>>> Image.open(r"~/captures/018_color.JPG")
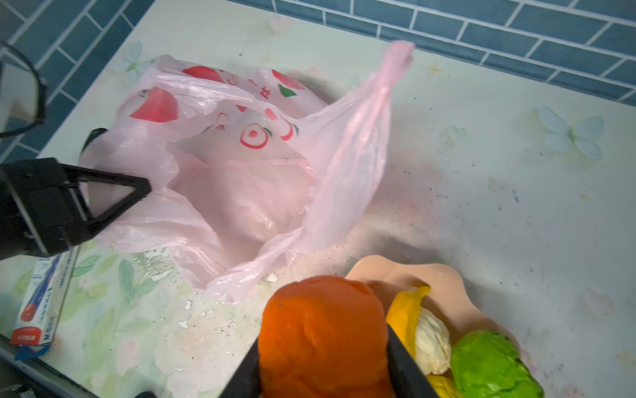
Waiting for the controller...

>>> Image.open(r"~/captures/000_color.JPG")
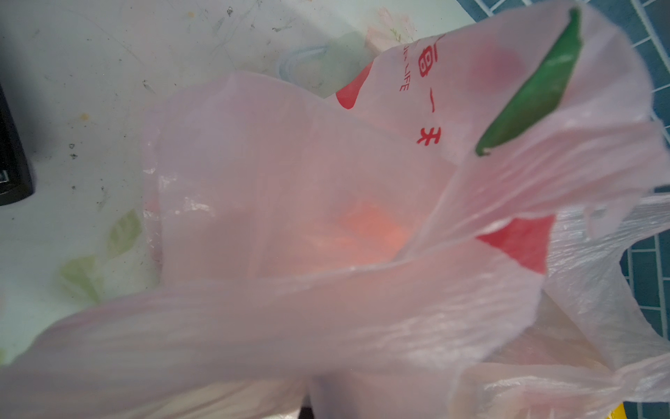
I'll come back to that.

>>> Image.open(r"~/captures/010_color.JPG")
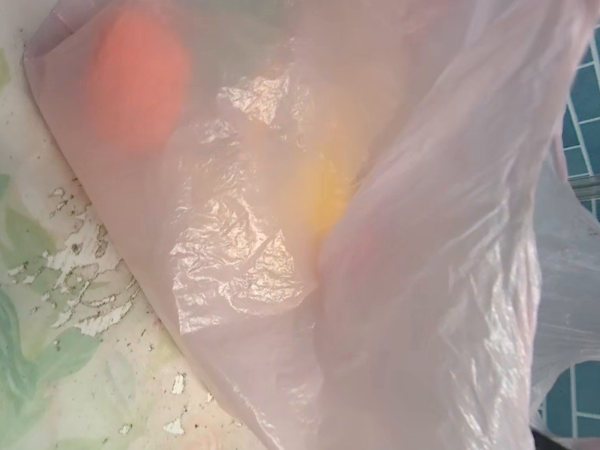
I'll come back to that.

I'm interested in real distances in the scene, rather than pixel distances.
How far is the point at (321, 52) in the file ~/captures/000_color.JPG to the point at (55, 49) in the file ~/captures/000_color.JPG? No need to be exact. Around 20 cm.
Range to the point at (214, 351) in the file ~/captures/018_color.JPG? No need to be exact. Around 32 cm.
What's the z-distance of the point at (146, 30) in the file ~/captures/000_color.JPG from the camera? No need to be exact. Around 18 cm.
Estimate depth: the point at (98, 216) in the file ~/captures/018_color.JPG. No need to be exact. Around 22 cm.
